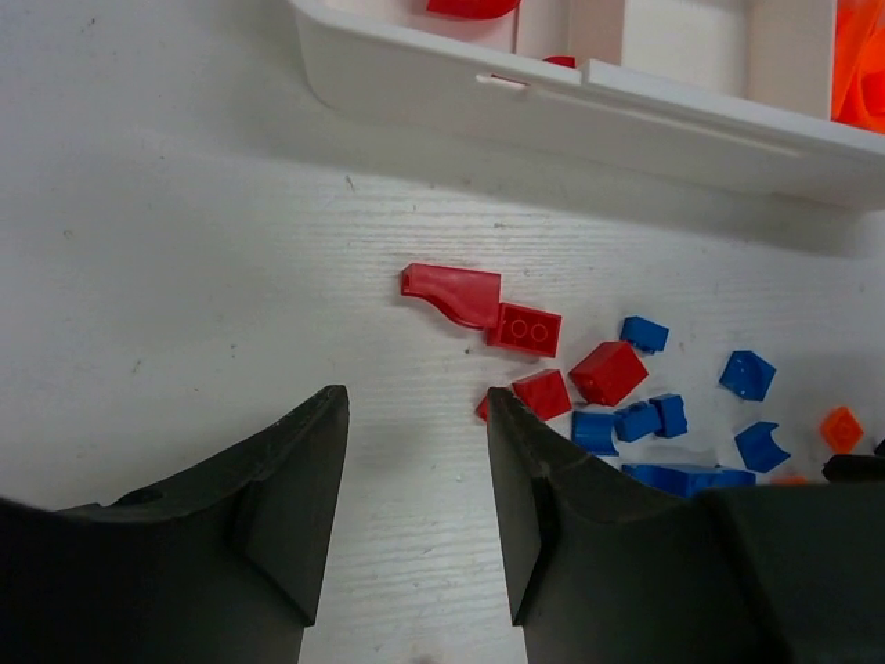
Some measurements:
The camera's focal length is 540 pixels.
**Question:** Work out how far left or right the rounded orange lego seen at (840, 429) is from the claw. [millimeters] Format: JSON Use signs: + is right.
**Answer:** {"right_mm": 184}

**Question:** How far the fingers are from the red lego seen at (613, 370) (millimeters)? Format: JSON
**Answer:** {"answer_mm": 83}

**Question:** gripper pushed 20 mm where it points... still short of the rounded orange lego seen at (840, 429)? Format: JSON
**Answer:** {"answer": true}

